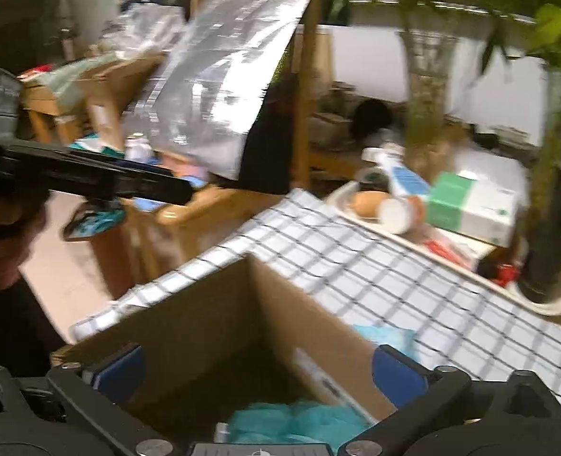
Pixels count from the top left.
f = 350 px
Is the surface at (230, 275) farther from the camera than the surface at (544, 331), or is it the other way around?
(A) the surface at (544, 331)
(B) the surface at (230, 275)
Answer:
A
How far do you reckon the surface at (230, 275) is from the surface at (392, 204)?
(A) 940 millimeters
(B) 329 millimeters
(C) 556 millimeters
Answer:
B
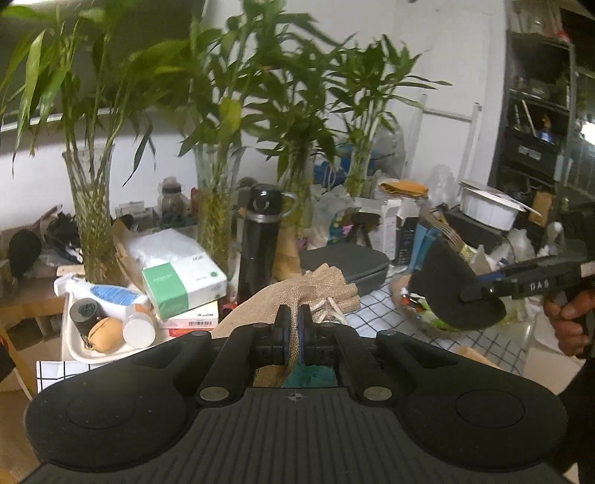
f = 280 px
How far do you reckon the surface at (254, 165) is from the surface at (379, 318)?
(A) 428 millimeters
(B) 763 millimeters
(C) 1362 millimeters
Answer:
B
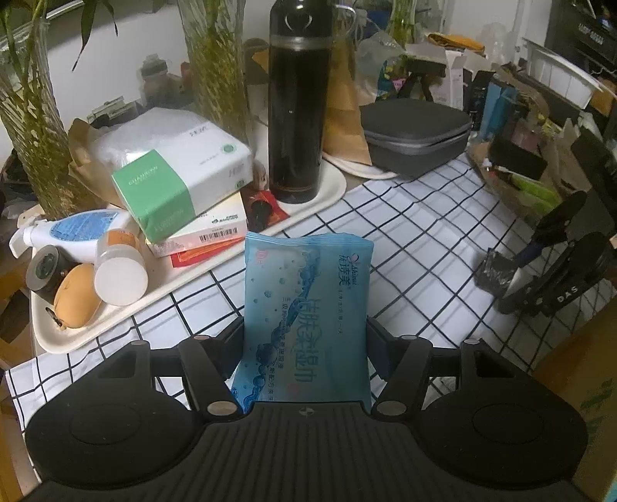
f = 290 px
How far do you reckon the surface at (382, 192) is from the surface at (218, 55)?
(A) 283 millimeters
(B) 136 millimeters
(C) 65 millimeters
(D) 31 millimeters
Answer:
A
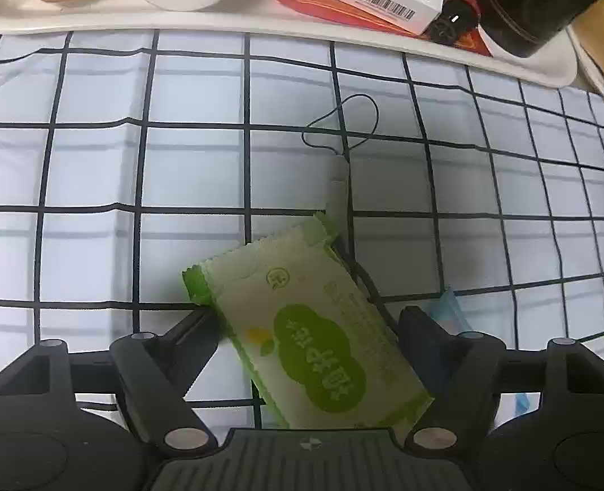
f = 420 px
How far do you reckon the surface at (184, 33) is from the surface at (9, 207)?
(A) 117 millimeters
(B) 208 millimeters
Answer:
A
